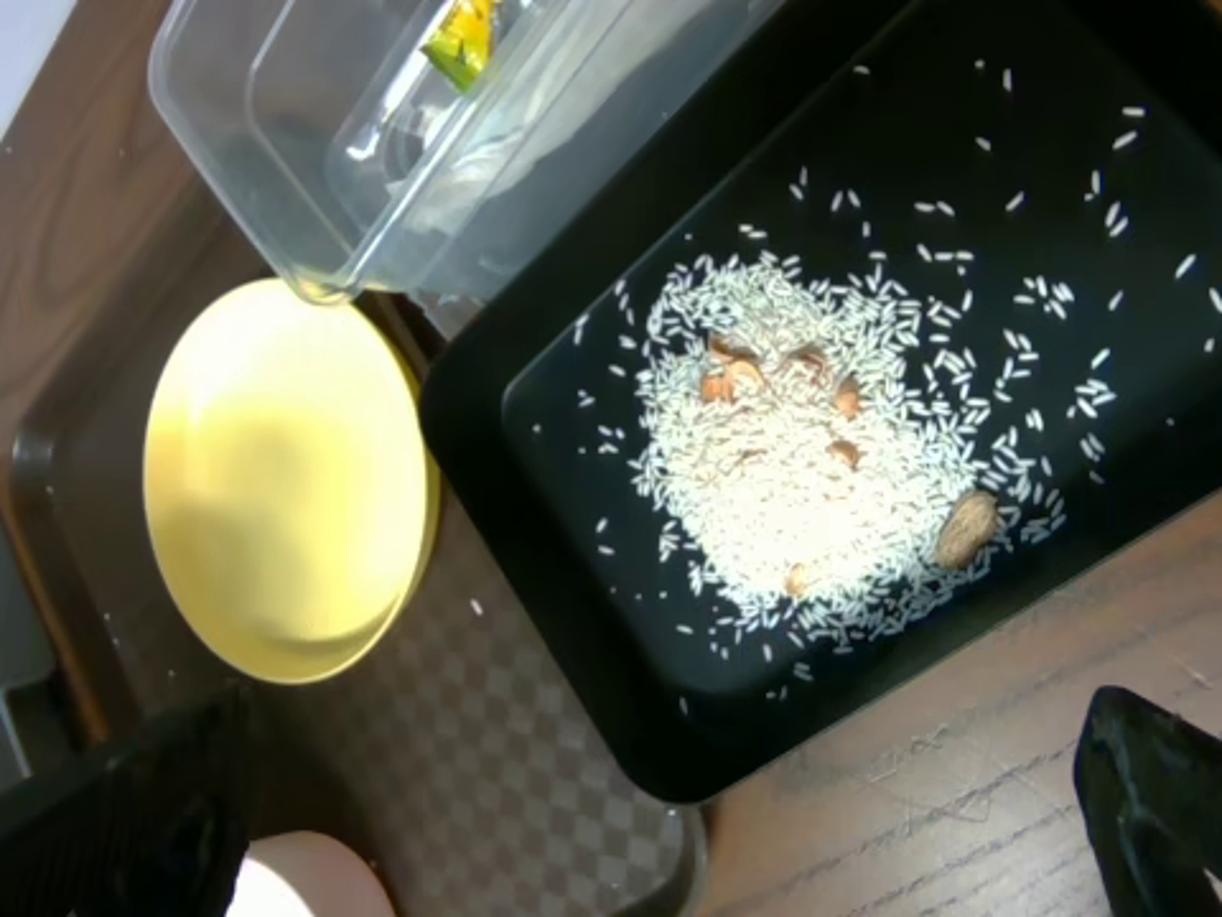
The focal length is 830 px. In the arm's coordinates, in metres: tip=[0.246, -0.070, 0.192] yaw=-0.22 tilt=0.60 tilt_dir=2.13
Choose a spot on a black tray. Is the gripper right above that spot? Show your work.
Black tray: pixel (856, 98)
Going straight down, the gripper lands at: (920, 553)
Error right in the image ≈ -0.023 m
Error up in the image ≈ 0.156 m
Image right, in the arm's axes = (cos(yaw), sin(yaw)) = (cos(-0.22), sin(-0.22)) = (0.976, -0.218)
Image up, in the arm's axes = (-sin(yaw), cos(yaw)) = (0.218, 0.976)
Move = error right × image right + error up × image up = -0.023 × (0.976, -0.218) + 0.156 × (0.218, 0.976) = (0.012, 0.157) m
Goal = tip + move = (0.246, -0.070) + (0.012, 0.157) = (0.258, 0.087) m
Length of the move = √(0.012² + 0.157²) = 0.157 m
Lined up (within 0.02 m)? 0.157 ≥ 0.02, so no
